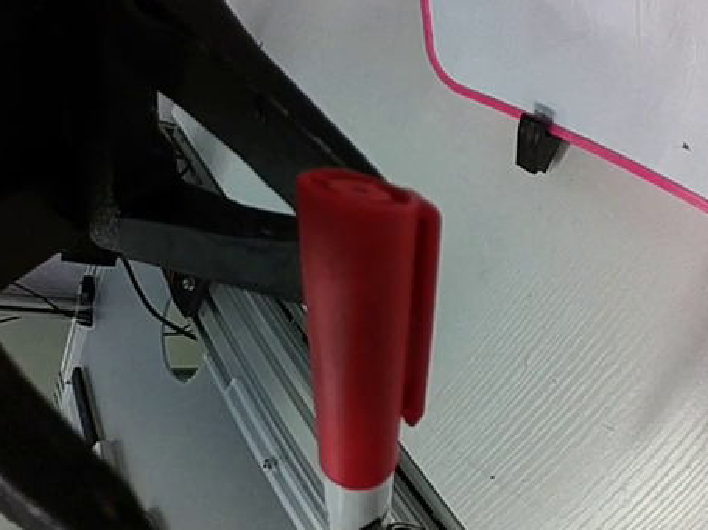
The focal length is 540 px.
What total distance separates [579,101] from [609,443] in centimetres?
16.8

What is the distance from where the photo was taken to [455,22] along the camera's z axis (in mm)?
263

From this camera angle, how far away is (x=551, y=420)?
261mm

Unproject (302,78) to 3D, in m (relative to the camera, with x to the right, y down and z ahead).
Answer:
(-0.045, -0.164, 0.451)

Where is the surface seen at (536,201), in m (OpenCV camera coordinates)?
(0.101, -0.036, 0.284)

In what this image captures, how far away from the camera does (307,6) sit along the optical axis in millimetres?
463

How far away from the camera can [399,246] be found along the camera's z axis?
0.050m

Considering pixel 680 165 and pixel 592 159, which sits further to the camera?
pixel 592 159

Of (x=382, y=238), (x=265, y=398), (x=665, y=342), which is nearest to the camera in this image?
(x=382, y=238)

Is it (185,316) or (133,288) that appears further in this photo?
(133,288)

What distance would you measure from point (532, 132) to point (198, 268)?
211 millimetres

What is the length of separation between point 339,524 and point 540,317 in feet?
0.747

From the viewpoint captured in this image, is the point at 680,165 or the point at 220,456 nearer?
the point at 680,165

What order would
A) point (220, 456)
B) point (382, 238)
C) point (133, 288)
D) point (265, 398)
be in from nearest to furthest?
1. point (382, 238)
2. point (265, 398)
3. point (220, 456)
4. point (133, 288)

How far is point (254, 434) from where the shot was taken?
1.375ft

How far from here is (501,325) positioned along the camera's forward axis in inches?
11.45

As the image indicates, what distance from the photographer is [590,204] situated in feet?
0.854

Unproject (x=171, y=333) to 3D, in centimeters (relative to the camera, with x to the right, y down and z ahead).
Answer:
(-19.5, 7.2, 54.8)

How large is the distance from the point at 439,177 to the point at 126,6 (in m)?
0.282

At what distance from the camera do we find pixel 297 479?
0.381m

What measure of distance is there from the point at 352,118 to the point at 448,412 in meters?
0.227

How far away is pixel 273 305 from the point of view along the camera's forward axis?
43.4 centimetres

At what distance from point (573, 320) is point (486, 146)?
11.7cm
